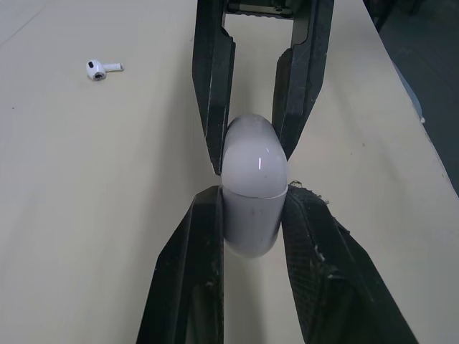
How wide does the hand have to open to take the white earbud case at 252,172 (millimetres)? Roughly is fine.
19 mm
Measure longest side of the white earbud case at 252,172. (in millimetres) Roughly is fine.
46 mm
What's the camera depth reading for the white earbud case at 252,172 (millimetres)? Roughly is fine.
77 mm
